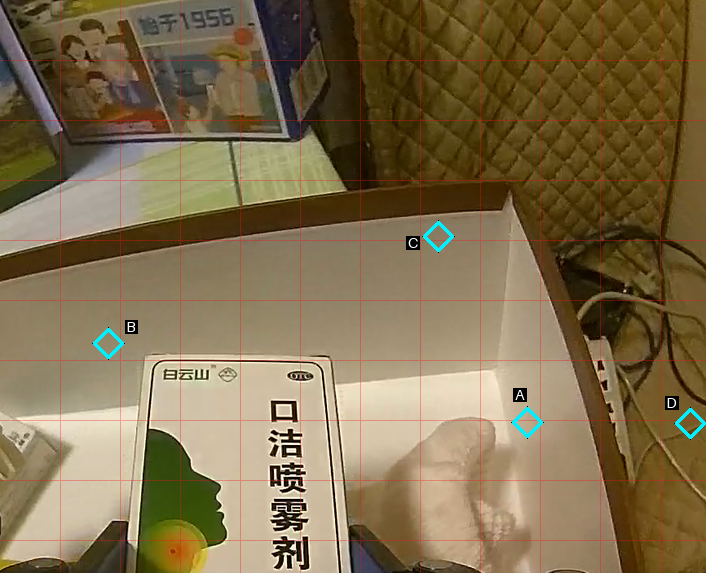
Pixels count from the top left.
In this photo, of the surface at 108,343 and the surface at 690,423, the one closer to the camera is the surface at 108,343.
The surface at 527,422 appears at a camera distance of 24.3 centimetres.
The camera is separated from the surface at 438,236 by 23.6 centimetres.
